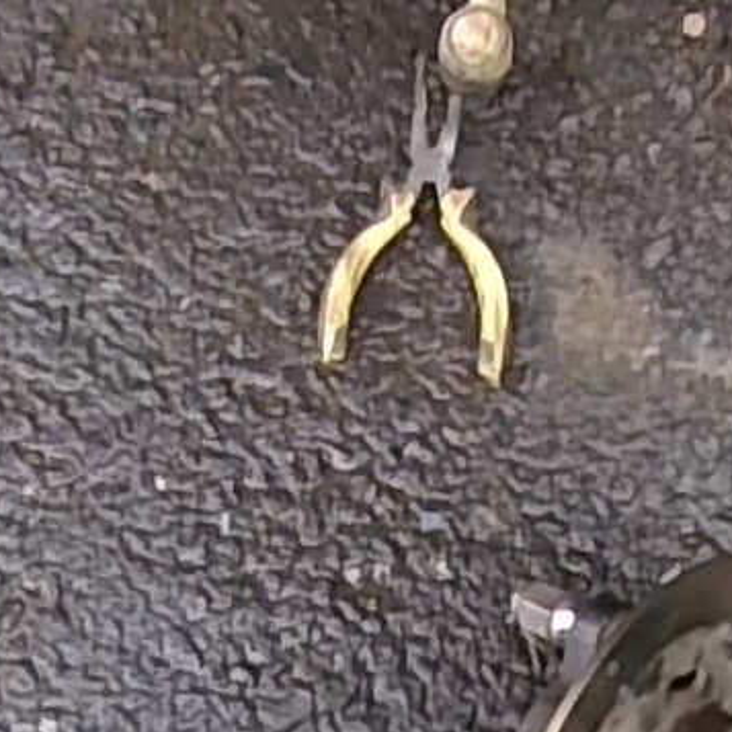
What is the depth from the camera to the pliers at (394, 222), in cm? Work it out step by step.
Opposite edges: (417, 58), (499, 385)
True size parallel to the image plane ≈ 15.6 cm
Apparent size = √((499 − 417)² + (385 − 58)²) = 337 px
Focal length ≈ 1350 px
Depth = focal length × true size ÷ apparent size = 1350 × 15.6 ÷ 337 = 62.5 cm
